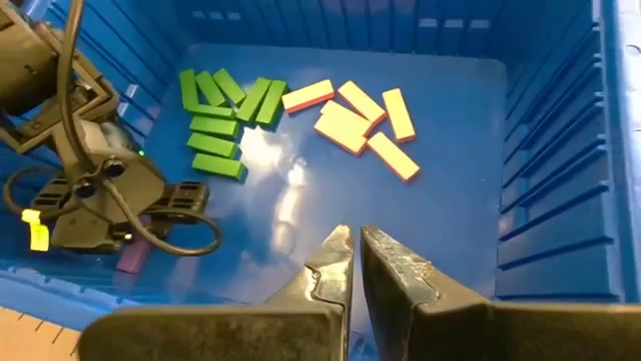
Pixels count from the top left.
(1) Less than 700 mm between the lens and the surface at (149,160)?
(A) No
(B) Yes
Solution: B
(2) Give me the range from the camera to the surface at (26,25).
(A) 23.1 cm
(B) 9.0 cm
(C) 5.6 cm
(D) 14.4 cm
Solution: A
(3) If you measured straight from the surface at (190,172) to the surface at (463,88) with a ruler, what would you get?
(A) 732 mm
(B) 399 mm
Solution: B
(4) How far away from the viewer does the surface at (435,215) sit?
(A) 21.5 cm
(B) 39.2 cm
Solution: B
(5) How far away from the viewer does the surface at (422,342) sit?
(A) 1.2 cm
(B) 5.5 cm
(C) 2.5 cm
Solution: B
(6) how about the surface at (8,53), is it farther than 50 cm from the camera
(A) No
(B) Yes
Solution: A
